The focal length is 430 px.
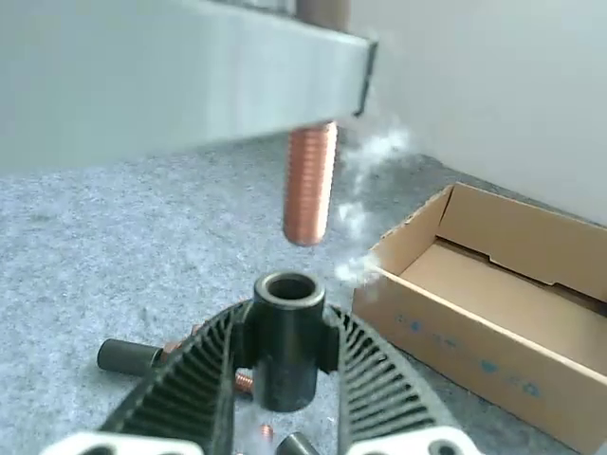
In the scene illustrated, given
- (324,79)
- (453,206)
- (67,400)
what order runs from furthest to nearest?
(453,206) → (67,400) → (324,79)

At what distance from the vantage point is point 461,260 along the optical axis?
1.172 feet

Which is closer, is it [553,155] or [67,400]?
[67,400]

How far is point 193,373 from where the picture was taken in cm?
9.2

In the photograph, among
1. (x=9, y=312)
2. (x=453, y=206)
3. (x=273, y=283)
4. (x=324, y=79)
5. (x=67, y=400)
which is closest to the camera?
(x=324, y=79)

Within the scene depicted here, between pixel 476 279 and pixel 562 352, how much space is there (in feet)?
0.26

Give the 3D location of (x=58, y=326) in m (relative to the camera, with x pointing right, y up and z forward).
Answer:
(-0.169, -0.065, 0.283)

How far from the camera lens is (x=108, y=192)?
0.44m

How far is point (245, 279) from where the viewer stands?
330 mm

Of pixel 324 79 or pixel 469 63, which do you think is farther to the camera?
pixel 469 63

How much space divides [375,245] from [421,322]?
5.9cm

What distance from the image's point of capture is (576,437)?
0.22 meters

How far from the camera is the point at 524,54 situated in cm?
42.5

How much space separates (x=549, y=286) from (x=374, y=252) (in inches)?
6.01

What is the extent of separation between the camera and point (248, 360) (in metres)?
0.11

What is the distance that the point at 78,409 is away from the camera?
0.764 ft

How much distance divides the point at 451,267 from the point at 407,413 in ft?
0.92

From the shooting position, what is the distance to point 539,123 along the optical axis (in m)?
0.44

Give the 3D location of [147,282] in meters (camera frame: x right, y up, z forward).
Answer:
(-0.126, -0.041, 0.322)

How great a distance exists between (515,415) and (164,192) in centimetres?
36.2

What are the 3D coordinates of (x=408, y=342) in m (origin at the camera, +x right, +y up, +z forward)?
(0.058, -0.071, 0.266)

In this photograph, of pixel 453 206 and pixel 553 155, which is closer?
pixel 453 206
